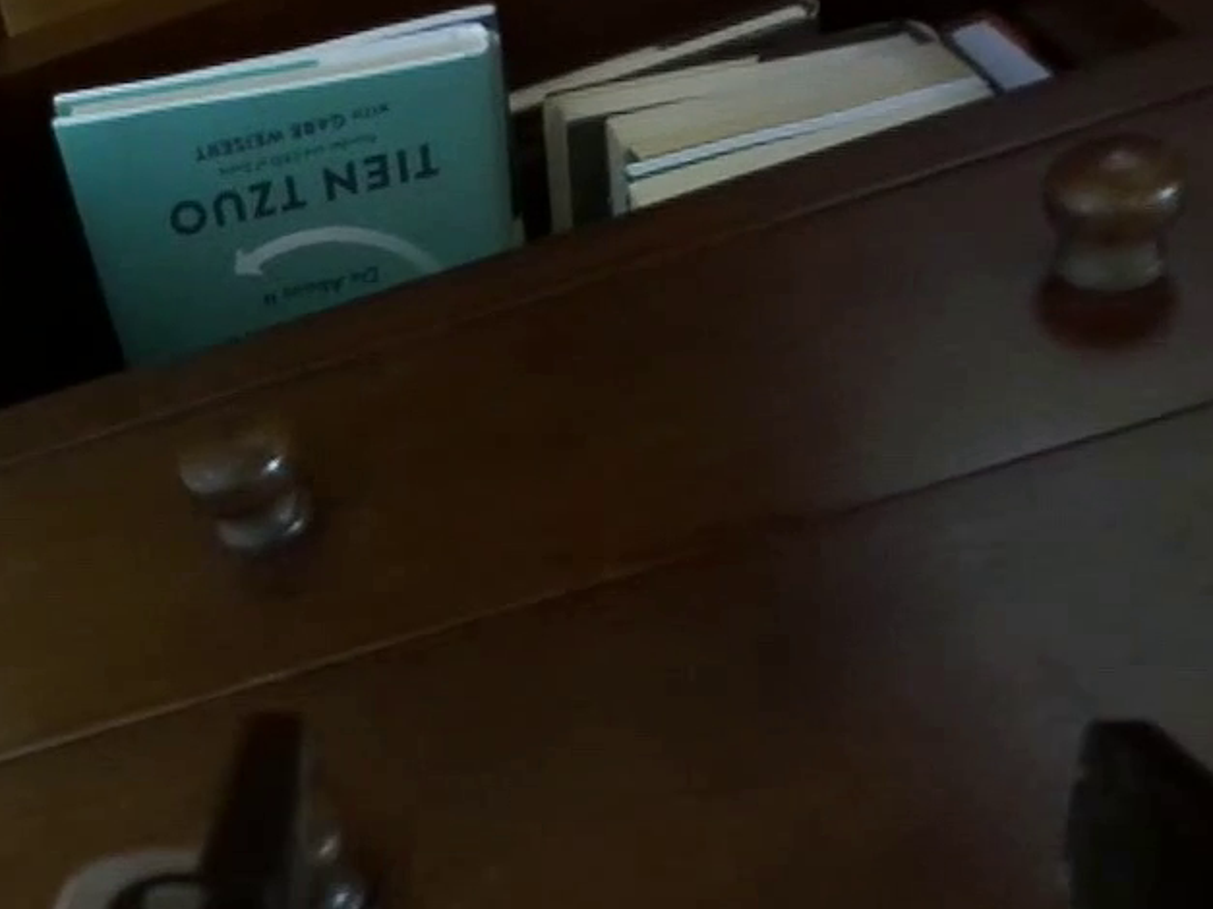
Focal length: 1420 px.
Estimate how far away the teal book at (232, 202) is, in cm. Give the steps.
Real span ~ 16.2 cm
Endpoints: (84, 235), (507, 143)
Apparent span = sqrt((507 - 84)**2 + (235 - 143)**2) = 433 px
Depth = focal length * real span / apparent span = 1420 * 16.2 / 433 = 53.1 cm
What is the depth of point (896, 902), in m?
0.213
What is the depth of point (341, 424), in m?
0.334
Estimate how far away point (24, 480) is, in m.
0.352
